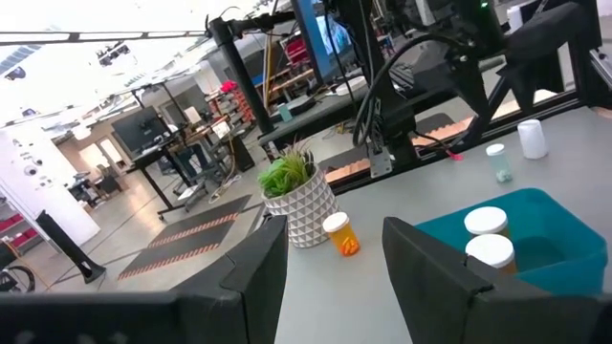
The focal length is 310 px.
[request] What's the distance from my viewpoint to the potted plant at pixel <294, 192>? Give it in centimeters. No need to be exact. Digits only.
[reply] 56
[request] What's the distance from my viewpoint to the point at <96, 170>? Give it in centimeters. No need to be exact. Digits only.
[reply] 488
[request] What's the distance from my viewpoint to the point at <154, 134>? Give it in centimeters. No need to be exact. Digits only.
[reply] 371
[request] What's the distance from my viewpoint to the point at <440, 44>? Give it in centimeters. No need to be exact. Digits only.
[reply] 35
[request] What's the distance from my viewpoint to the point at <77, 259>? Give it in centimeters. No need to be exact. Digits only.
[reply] 339
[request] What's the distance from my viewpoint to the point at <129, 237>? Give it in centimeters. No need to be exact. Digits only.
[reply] 413
